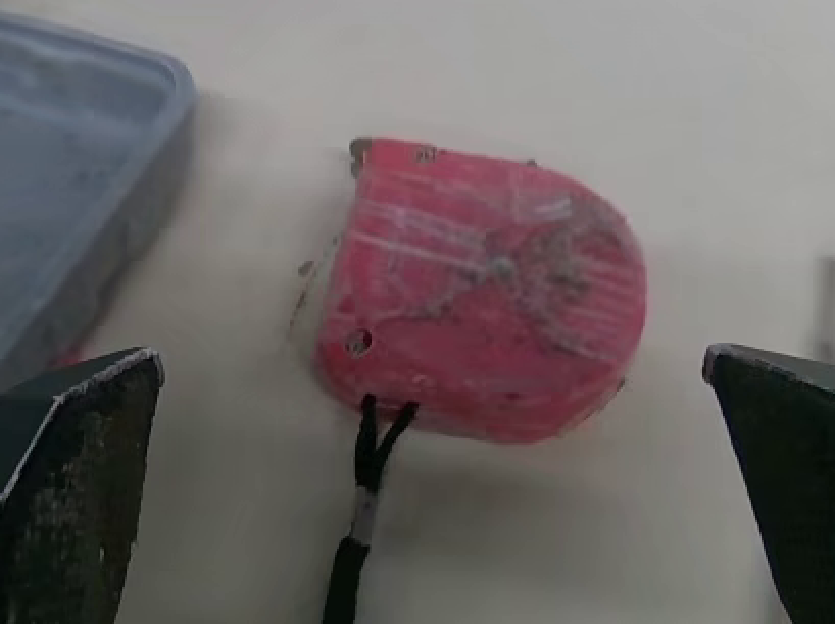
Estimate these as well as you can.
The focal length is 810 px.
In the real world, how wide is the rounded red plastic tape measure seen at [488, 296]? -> 5.8 cm
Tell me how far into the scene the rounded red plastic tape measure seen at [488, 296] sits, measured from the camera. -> 14.6 cm
